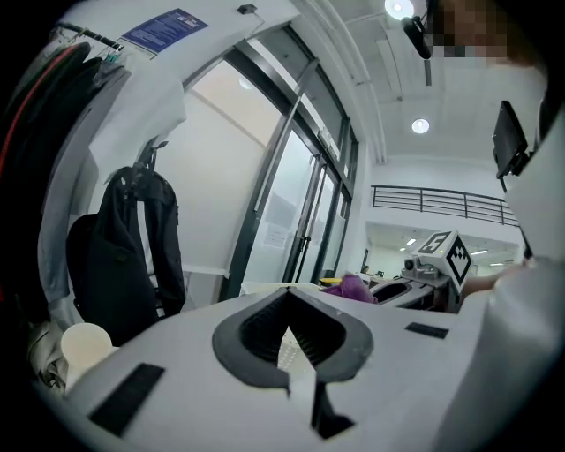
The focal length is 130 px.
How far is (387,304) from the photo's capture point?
0.127 metres

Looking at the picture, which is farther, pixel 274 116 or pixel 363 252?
pixel 363 252

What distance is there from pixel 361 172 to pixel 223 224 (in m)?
3.663

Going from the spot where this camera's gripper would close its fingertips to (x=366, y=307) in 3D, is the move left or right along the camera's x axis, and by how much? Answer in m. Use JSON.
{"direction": "right", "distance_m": 0.043}

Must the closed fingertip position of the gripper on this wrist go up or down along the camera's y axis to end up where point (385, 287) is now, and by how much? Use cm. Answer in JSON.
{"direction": "down", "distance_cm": 5.6}

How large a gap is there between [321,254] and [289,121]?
207.5 cm

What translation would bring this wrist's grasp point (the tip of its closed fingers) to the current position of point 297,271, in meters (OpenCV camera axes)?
(0.162, 0.618, 1.666)

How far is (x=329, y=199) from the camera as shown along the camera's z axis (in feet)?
7.679

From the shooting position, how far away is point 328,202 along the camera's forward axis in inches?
91.33

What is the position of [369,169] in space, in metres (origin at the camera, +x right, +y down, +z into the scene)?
(2.605, -1.638, 3.546)

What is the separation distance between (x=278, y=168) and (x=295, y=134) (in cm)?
55.7

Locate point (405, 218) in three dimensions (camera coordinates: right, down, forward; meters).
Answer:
(3.500, -0.131, 3.082)

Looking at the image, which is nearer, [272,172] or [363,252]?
[272,172]

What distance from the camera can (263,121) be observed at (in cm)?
114.4

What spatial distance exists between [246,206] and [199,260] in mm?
595

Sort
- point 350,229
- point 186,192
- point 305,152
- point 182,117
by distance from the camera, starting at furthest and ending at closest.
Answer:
point 350,229 → point 305,152 → point 186,192 → point 182,117

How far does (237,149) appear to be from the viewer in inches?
39.35

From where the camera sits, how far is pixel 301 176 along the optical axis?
1635mm

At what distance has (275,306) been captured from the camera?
0.084 metres

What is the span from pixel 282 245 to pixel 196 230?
93.7 centimetres

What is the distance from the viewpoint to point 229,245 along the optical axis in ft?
3.492

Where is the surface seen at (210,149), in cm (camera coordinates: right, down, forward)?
(-55.3, -54.8, 84.5)

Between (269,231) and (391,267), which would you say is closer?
(269,231)

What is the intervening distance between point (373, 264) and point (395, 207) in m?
2.277

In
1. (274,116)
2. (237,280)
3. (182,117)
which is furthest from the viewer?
(274,116)

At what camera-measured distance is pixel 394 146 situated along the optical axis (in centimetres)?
322.5

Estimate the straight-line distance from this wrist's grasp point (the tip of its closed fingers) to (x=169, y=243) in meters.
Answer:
0.437
